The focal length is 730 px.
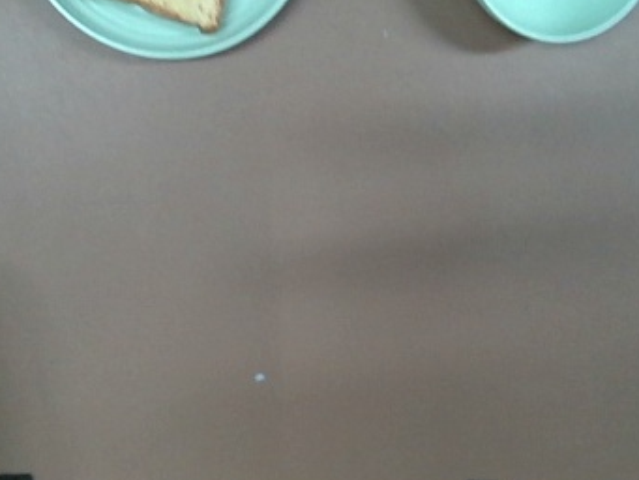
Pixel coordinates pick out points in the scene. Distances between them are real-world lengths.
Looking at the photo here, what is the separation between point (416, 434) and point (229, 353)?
0.167 meters

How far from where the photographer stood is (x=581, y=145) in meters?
0.562

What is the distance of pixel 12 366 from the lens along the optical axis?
1.755 feet

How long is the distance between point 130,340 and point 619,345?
0.392 meters

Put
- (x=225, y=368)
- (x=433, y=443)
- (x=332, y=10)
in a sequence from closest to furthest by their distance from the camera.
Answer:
(x=332, y=10), (x=225, y=368), (x=433, y=443)

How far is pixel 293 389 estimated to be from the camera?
568 millimetres

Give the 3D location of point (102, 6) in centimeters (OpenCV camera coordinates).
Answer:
(-14.7, -15.8, 48.8)

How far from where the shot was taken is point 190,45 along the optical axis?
499mm

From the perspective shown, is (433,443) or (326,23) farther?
(433,443)

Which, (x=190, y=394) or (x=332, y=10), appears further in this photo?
(x=190, y=394)

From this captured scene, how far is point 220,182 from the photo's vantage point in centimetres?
52.9

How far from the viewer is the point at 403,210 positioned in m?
0.552

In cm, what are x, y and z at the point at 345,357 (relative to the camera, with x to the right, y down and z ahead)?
(2.0, 9.2, 56.8)

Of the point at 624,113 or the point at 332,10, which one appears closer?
the point at 332,10

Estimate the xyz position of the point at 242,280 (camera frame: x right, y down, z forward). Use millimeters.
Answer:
(-58, 30, 545)

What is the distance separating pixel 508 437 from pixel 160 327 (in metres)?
0.299

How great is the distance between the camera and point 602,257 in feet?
1.910

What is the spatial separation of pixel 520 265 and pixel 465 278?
45mm

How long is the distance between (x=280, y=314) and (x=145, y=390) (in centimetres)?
11.9

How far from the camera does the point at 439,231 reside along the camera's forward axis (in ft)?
1.836

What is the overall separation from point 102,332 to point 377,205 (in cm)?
22.8

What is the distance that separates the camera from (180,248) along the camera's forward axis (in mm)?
535

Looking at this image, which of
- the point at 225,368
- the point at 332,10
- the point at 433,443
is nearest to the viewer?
the point at 332,10
